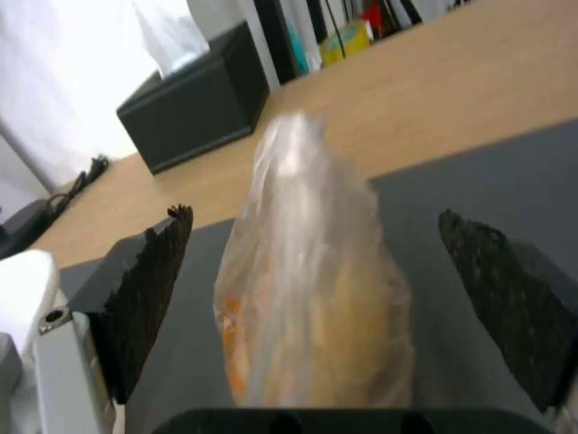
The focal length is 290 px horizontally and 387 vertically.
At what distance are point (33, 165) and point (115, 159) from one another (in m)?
0.29

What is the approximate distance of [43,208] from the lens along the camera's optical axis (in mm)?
611

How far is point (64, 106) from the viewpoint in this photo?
71.1 centimetres

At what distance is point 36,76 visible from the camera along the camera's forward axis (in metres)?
0.69

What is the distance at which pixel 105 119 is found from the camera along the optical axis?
2.270 feet

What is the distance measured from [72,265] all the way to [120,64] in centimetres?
34.9

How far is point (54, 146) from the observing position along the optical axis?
2.550ft

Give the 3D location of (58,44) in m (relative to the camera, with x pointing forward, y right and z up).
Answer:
(0.640, -0.510, 0.287)

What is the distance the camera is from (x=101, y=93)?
26.10 inches

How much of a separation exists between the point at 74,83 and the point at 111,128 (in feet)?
0.34

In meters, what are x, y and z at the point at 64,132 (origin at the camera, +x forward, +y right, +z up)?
(0.746, -0.580, 0.167)

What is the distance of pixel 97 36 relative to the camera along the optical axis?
1.984 ft

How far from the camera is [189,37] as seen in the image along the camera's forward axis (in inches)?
18.34

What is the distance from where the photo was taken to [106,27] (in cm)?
59.0

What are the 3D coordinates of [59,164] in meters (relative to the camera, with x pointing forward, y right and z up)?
(0.800, -0.633, 0.112)
